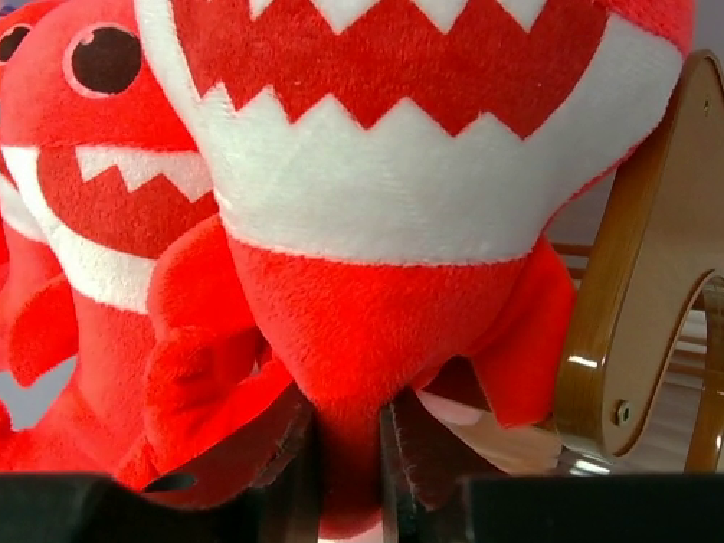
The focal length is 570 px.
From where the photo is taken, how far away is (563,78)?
0.10 meters

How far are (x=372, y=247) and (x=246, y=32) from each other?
43 millimetres

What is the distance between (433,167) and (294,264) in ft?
0.11

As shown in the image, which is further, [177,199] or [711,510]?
[177,199]

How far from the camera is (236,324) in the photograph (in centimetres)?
14.9

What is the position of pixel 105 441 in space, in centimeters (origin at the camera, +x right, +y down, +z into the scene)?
(-8.7, 5.8, 19.2)

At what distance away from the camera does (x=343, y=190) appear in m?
0.10

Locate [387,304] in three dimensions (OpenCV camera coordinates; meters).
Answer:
(0.005, 0.007, 0.111)

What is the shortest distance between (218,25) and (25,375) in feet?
0.54

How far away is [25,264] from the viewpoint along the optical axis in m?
0.27

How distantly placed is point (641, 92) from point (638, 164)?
0.103 ft

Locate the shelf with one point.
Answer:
[664,283]

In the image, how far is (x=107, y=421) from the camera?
19.1cm

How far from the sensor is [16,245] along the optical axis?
10.75 inches

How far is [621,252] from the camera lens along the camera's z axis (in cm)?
12.8

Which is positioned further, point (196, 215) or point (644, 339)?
point (196, 215)

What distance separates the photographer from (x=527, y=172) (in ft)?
0.35

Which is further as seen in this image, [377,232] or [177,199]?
[177,199]
